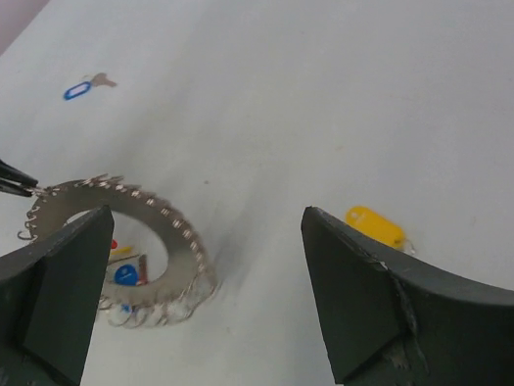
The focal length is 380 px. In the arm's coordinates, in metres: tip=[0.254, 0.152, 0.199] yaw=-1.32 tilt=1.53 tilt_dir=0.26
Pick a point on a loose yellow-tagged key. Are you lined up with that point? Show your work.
Loose yellow-tagged key: pixel (374, 225)
Spot straight below the gripper: (302, 328)
Offset right in the image ≈ 0.068 m
Offset up in the image ≈ 0.069 m
Image right, in the arm's axes = (cos(yaw), sin(yaw)) = (cos(-1.32), sin(-1.32)) = (0.248, -0.969)
Image up, in the arm's axes = (-sin(yaw), cos(yaw)) = (0.969, 0.248)
Move = offset right × image right + offset up × image up = 0.068 × (0.248, -0.969) + 0.069 × (0.969, 0.248) = (0.084, -0.049) m
Goal = tip + move = (0.254, 0.152) + (0.084, -0.049) = (0.338, 0.103) m
Distance to move = √(0.084² + (-0.049)²) = 0.097 m
Lined up (within 0.02 m)? 0.097 ≥ 0.02, so no
